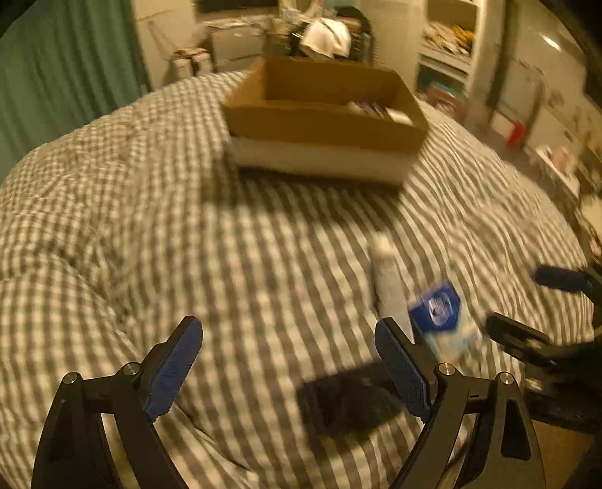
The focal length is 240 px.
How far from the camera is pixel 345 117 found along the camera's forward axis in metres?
0.206

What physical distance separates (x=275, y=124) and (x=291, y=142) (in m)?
0.027

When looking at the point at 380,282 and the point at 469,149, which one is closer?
the point at 380,282

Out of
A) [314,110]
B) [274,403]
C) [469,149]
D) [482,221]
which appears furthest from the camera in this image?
[469,149]

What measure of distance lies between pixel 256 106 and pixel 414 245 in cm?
21.6

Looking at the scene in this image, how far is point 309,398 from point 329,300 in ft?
0.282

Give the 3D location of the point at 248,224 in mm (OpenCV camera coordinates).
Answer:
(-52, -20, 234)

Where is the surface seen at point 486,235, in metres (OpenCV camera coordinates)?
(0.253, -0.015, 0.255)

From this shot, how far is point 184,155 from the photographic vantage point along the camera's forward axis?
299 millimetres

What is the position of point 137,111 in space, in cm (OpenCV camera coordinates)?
(-35.8, -30.4, 38.2)

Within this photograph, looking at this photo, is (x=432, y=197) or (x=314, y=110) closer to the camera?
(x=314, y=110)

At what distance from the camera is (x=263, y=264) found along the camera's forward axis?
0.700 ft

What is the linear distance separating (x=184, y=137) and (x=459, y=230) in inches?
16.70

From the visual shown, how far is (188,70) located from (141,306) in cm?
188.0

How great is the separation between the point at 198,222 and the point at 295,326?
0.141 meters

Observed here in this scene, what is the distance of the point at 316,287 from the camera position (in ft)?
0.698

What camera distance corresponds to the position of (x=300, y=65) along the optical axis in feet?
0.991

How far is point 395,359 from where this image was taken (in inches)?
3.32

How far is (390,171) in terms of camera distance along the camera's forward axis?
10.17 inches

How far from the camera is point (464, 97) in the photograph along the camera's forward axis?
126.6 cm

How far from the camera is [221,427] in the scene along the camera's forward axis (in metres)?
0.137

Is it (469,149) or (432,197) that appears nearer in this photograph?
(432,197)

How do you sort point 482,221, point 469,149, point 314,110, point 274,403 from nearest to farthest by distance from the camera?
point 274,403 < point 314,110 < point 482,221 < point 469,149
